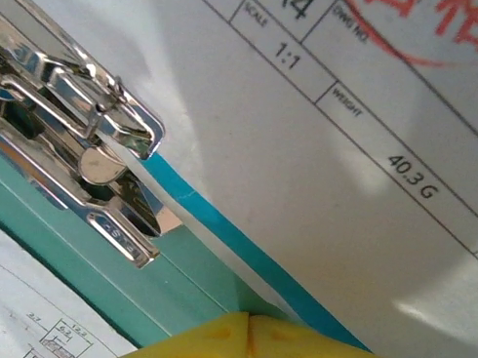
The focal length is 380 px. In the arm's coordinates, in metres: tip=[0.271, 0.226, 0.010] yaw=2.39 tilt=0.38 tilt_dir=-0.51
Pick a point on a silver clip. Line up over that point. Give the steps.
Silver clip: pixel (14, 76)
Where the gripper would land: (253, 331)
Offset right in the picture ≈ -0.048 m
Offset up in the picture ≈ 0.060 m
Picture right, in the arm's axes = (cos(yaw), sin(yaw)) = (cos(2.39), sin(2.39)) = (-0.731, 0.683)
Picture up, in the arm's axes = (-sin(yaw), cos(yaw)) = (-0.683, -0.731)
Move = offset right × picture right + offset up × picture up = -0.048 × (-0.731, 0.683) + 0.060 × (-0.683, -0.731) = (-0.006, -0.077) m
Goal = tip + move = (0.271, 0.226) + (-0.006, -0.077) = (0.265, 0.149) m
Distance to move = √((-0.006)² + (-0.077)²) = 0.077 m
Lined up before the move (within 0.02 m)? 0.077 ≥ 0.02, so no
